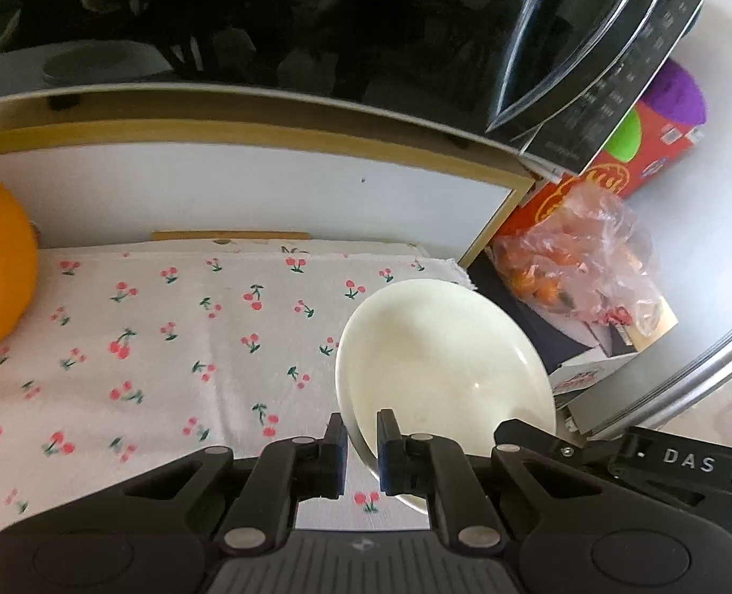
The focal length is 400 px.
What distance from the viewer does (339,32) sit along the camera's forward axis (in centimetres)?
15.2

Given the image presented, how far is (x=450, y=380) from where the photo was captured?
0.637ft

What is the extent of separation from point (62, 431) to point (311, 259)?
0.195m

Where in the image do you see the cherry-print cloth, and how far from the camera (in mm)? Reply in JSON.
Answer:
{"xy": [151, 367], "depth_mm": 184}

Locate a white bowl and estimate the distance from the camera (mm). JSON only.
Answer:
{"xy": [444, 361], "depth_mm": 197}

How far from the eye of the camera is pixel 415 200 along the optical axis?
314mm

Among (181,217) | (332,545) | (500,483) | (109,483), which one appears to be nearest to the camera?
(332,545)

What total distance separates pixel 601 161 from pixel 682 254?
0.806 feet

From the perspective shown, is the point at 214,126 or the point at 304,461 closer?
the point at 304,461

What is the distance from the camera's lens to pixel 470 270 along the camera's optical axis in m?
0.568

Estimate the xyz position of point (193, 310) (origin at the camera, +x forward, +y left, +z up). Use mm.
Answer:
(215, 100, -7)

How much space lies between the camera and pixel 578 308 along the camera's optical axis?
476 millimetres

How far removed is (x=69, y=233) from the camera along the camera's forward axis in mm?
208

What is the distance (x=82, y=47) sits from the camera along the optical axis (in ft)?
0.349

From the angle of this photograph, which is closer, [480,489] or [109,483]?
[480,489]

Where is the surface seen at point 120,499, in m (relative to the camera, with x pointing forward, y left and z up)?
(0.059, 0.049, -0.039)

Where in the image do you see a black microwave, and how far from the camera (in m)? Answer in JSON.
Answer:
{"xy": [311, 31], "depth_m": 0.147}

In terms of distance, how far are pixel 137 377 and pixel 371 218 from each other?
8.24 inches

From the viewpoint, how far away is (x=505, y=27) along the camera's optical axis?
171 millimetres

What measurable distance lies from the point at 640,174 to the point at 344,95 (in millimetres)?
517
